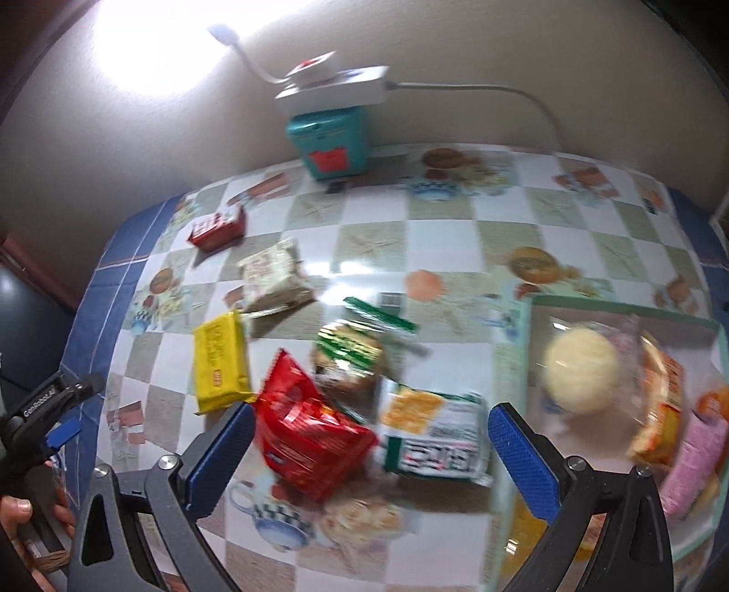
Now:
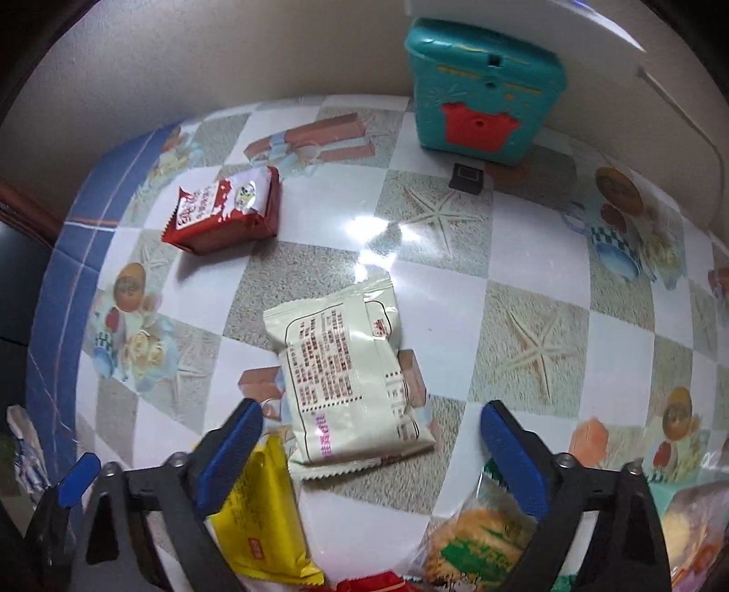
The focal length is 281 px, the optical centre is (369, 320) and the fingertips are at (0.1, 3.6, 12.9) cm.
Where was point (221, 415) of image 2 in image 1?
[213, 318]
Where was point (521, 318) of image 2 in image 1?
[359, 234]
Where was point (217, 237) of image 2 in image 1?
[215, 239]
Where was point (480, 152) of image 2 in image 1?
[339, 172]
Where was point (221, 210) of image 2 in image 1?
[217, 225]
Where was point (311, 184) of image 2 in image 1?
[260, 210]
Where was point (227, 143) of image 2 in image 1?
[216, 201]
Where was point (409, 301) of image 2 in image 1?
[302, 242]
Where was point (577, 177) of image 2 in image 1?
[406, 163]
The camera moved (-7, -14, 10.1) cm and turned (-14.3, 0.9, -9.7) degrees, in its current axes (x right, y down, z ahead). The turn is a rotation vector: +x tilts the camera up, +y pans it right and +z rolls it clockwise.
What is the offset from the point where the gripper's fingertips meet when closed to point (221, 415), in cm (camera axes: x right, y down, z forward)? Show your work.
Same point in image 1: (213, 318)
Lens distortion: too large to triangulate
Depth ≈ 13.1 cm
Right of the camera ≈ -8.0 cm
Down from the camera ≈ 5.1 cm
Offset = (right, down, depth) - fingertips = (-8.0, 5.1, 13.1) - (0.1, 3.6, 12.9) = (-8.1, 1.5, 0.2) cm
Would closing now pinch that exact spot? no
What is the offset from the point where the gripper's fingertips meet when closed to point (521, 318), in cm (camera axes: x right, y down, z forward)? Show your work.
Same point in image 1: (359, 234)
Lens distortion: large, but it mostly cancels out here
Without the rotation = (359, 234) rotated by (14.3, -0.9, 9.7) degrees = (376, 148)
Parallax in y = 148 - 318 = -170 px
Pixels from centre = 148 - 320 = -172 px
Depth = (focal length × move down - pixels from centre × move ahead) / parallax = (281 × (-14) - (-172) × 10.1) / (-170) = (-3934 - (-1737.2)) / (-170) = -2196.8 / (-170) = 12.9 cm
Right of the camera ≈ 7.8 cm
Down from the camera ≈ -0.1 cm
Offset = (right, down, depth) - fingertips = (7.8, -0.1, 12.9) - (0.1, 3.6, 12.9) = (7.7, -3.7, 0.0) cm
Would closing now pinch that exact spot? no
